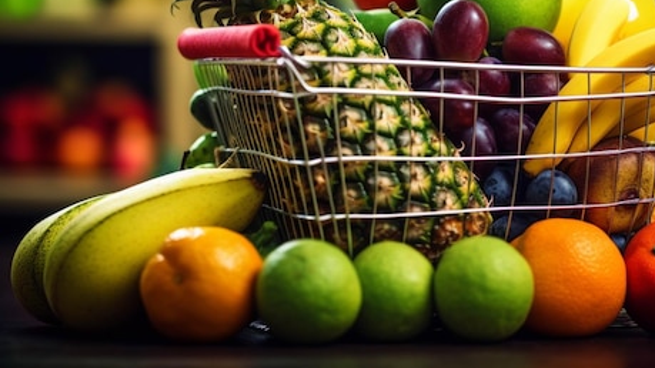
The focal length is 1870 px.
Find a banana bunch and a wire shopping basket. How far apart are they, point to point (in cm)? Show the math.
Banana bunch: pixel (122, 243), depth ≈ 103.5 cm
Wire shopping basket: pixel (421, 169), depth ≈ 106.4 cm
Gap in the image plane ≈ 17.0 cm
Depth gap = 106.4 − 103.5 = 2.9 cm
Distance = √(gap in the image plane² + depth gap²) = √(17.0² + 2.9²) = 17.2 cm
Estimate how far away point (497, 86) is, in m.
1.111
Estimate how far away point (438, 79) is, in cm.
111.0
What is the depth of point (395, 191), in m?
1.055
